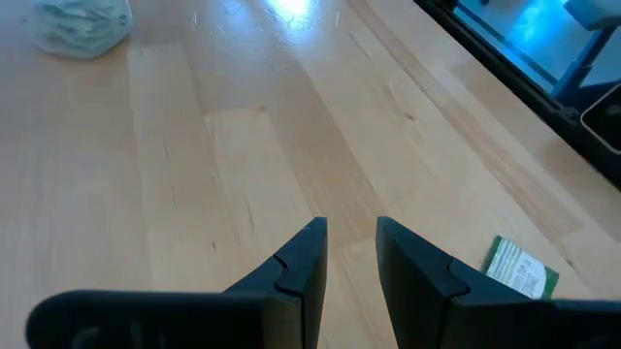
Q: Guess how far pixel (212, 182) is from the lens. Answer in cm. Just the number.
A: 20.5
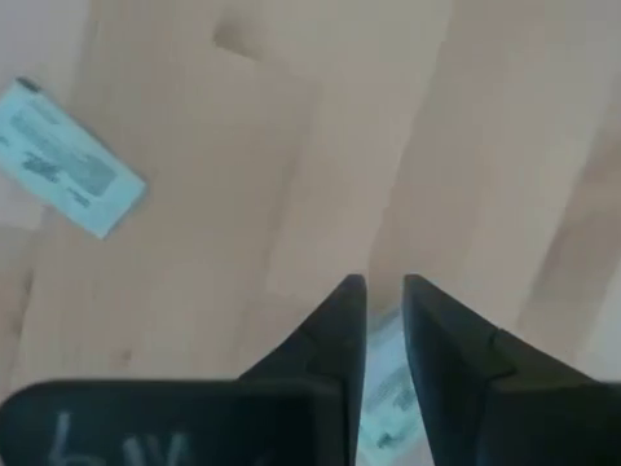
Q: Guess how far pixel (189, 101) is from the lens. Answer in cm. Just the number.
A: 17.3
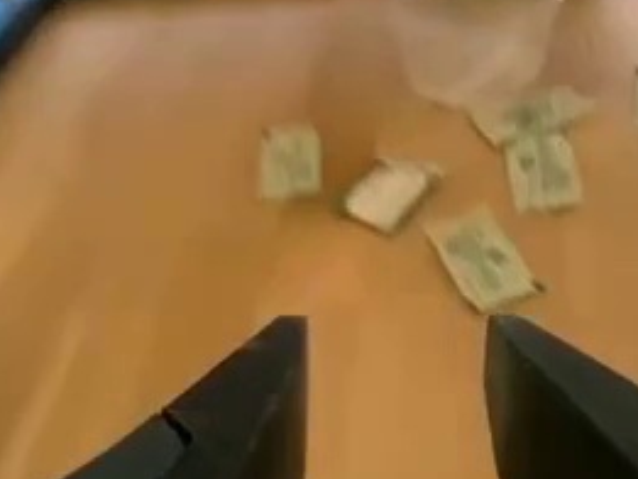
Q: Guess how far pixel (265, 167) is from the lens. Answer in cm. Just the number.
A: 46.0
